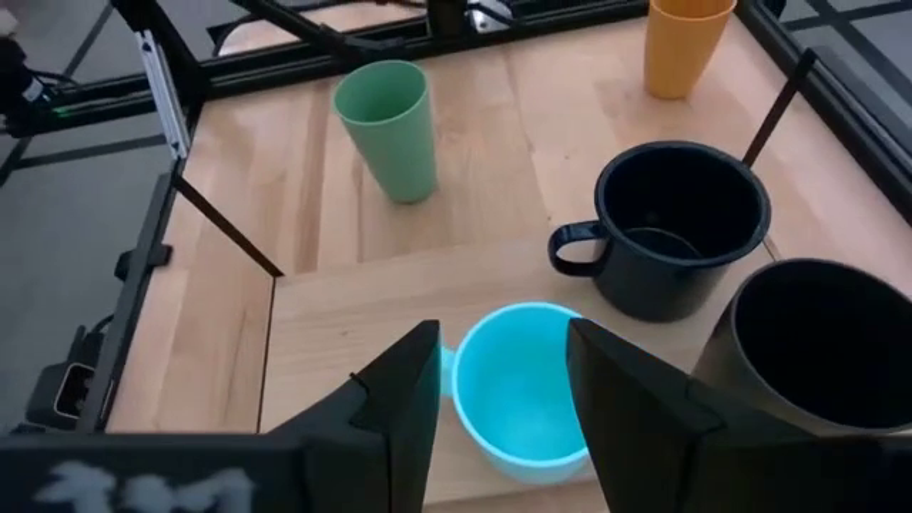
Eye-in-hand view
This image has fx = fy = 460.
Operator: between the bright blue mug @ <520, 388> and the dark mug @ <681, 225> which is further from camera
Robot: dark mug
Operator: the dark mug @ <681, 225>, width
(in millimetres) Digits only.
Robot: 94
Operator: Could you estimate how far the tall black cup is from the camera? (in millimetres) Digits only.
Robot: 228
